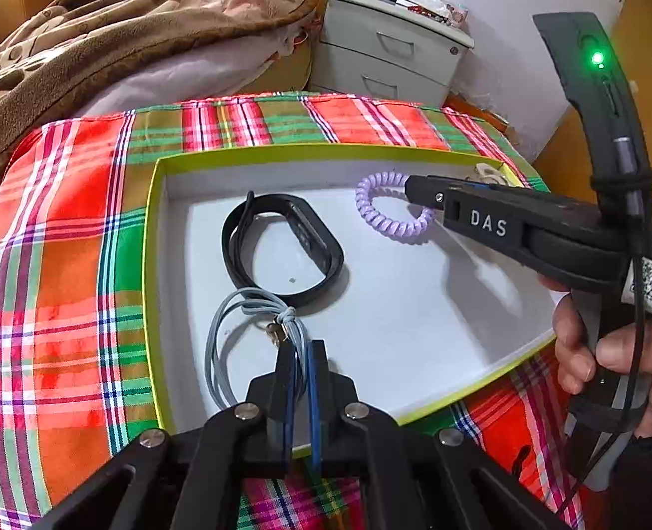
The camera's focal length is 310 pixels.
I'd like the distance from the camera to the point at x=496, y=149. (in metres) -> 0.323 m
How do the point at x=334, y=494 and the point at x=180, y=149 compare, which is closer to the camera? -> the point at x=334, y=494
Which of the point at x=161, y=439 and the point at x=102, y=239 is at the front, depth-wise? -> the point at x=161, y=439
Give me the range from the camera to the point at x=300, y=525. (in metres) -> 0.093 m
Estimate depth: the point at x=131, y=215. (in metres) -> 0.153 m
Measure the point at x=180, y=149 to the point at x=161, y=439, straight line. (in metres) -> 0.192 m
